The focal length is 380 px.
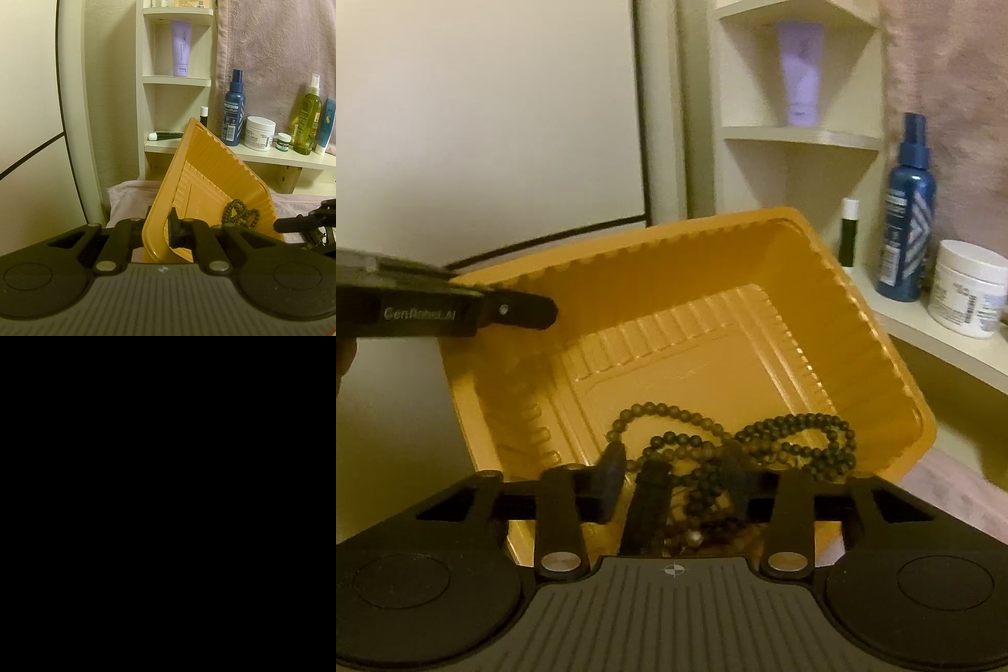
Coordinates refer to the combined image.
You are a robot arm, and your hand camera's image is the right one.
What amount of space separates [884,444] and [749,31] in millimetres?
397

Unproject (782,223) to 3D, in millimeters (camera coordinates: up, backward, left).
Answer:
(88, -285, -86)

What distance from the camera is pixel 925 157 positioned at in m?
0.223

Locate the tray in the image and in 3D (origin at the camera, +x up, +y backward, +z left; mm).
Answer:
(675, 289), at (33, -276, -3)

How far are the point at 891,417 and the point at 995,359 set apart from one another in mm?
92

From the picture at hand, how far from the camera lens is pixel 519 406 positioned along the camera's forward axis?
22.4cm

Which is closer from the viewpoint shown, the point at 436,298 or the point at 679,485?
the point at 436,298

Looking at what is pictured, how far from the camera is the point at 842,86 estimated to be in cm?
29.4

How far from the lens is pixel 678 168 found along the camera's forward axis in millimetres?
503

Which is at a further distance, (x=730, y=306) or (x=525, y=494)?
(x=730, y=306)

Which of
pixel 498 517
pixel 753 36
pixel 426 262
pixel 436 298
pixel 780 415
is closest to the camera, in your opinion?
pixel 498 517

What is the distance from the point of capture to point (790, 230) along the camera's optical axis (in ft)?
0.935

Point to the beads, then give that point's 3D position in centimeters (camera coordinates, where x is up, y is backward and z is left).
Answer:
(779, 433), at (-6.8, -25.7, -7.5)

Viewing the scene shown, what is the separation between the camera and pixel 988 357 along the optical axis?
20.0 centimetres

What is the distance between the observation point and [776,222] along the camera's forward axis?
0.283 meters

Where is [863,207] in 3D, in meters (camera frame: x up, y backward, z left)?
(0.128, -0.331, -0.187)

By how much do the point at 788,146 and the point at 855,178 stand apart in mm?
88

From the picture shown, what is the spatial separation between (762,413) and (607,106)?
0.457m

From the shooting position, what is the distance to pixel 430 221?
15.83 inches
